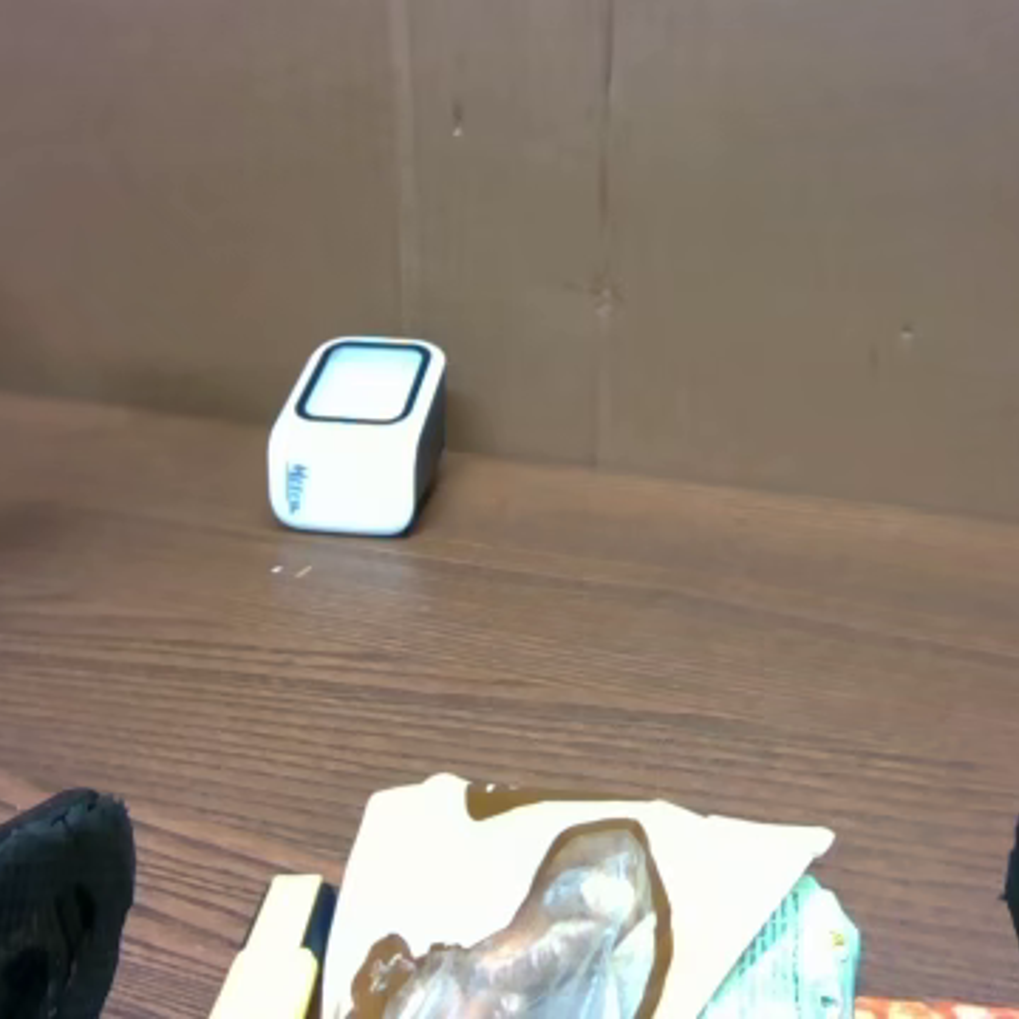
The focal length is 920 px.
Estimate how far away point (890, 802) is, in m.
0.352
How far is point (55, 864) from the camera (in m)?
0.082
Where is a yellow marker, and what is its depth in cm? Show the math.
Position in the image: (264, 960)
Edges: (247, 940), (318, 969)
Size in pixels = sqrt((318 - 247)^2 + (969 - 940)^2) = 77 px
Actual size ≈ 2.3 cm
Depth = focal length * actual size / size in pixels = 920 * 2.3 / 77 = 27.5 cm
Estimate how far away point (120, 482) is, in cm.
60.7
